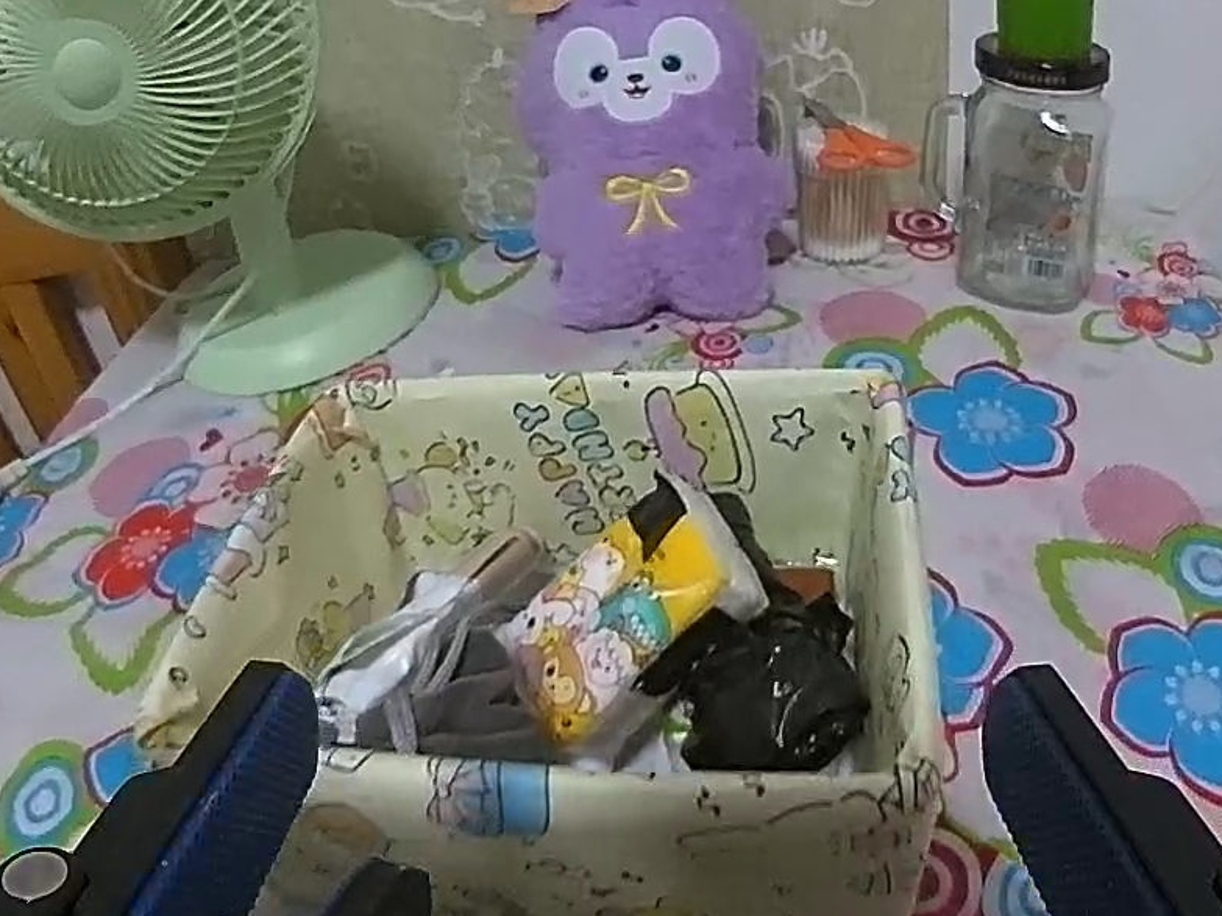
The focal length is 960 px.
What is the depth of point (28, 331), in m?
0.698
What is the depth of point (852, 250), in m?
0.559
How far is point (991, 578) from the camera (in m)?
0.350
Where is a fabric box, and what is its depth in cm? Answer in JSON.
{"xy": [657, 849], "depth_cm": 20.1}
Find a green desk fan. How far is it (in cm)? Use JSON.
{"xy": [127, 100], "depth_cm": 37.6}
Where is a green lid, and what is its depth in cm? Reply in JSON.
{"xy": [1046, 11], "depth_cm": 41.2}
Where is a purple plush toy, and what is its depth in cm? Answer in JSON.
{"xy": [650, 147], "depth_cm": 48.7}
